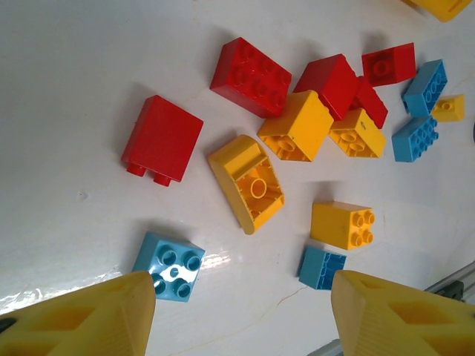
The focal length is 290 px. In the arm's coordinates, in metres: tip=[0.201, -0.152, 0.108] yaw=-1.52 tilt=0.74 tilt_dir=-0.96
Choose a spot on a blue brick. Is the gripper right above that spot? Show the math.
Blue brick: at (168, 266)
Going straight down, the gripper lands at: (142, 227)
Offset right in the picture: about 0.007 m
Offset up in the picture: about -0.018 m
Picture right, in the arm's axes = (cos(yaw), sin(yaw)) = (cos(-1.52), sin(-1.52)) = (0.051, -0.999)
Picture up, in the arm's axes = (-sin(yaw), cos(yaw)) = (0.999, 0.051)
Move = offset right * picture right + offset up * picture up = 0.007 * (0.051, -0.999) + (-0.018) * (0.999, 0.051) = (-0.018, -0.008) m
Target = tip + move = (0.201, -0.152) + (-0.018, -0.008) = (0.183, -0.160) m
Length of the move = sqrt((-0.018)^2 + (-0.008)^2) = 0.01970 m
Lined up (within 0.02 m)? 0.01970 < 0.02, so yes
